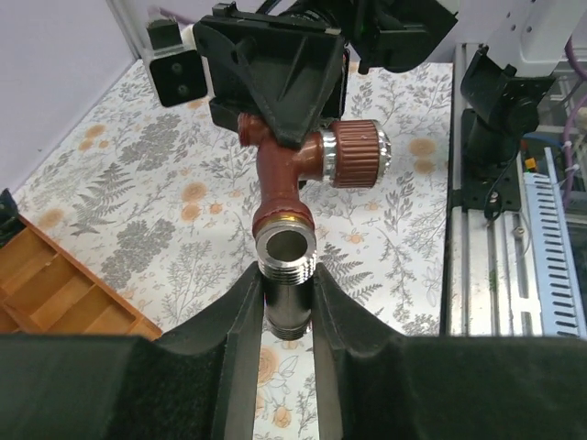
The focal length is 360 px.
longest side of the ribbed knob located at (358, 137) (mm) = 35
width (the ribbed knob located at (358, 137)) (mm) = 22
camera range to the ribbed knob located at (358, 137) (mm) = 184
